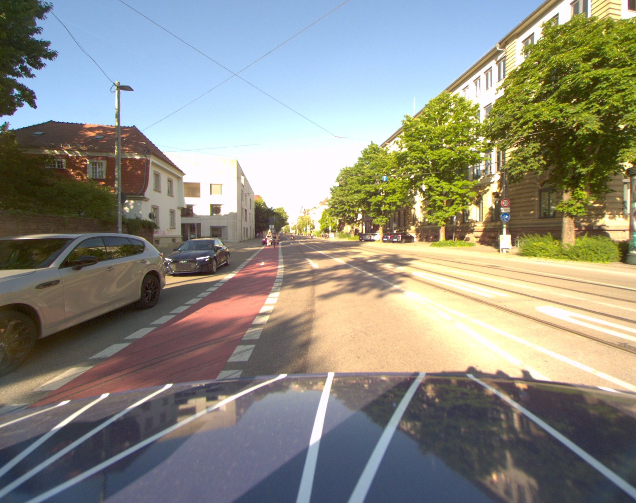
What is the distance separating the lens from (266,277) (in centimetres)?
1072

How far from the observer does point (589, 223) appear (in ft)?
57.2

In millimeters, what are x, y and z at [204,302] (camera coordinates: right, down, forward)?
(-2866, 1283, 7123)

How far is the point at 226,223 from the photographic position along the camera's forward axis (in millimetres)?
44758

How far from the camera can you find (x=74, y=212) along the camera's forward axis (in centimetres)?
1498

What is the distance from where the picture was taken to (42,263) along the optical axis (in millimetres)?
4951

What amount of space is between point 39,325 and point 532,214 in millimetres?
28451

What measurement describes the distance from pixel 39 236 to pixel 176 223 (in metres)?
17.6

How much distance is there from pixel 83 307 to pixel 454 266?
13.1m

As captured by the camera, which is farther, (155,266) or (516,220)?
(516,220)

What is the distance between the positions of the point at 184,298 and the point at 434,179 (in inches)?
906

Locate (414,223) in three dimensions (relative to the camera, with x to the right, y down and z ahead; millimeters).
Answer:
(16001, -4623, 43208)

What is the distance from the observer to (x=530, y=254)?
598 inches

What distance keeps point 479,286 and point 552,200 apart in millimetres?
24479

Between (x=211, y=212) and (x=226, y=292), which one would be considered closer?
(x=226, y=292)

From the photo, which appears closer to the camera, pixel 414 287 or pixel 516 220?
pixel 414 287

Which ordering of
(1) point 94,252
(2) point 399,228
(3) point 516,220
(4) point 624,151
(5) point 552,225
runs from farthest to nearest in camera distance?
(2) point 399,228, (3) point 516,220, (5) point 552,225, (4) point 624,151, (1) point 94,252

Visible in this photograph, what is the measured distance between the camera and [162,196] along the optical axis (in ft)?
84.0

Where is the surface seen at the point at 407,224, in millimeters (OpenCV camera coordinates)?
(15176, -4565, 44583)

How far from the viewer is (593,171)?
1169 centimetres

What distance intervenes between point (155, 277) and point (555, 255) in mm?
18329

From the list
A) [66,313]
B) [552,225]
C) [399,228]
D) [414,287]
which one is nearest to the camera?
[66,313]

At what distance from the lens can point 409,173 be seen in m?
24.0
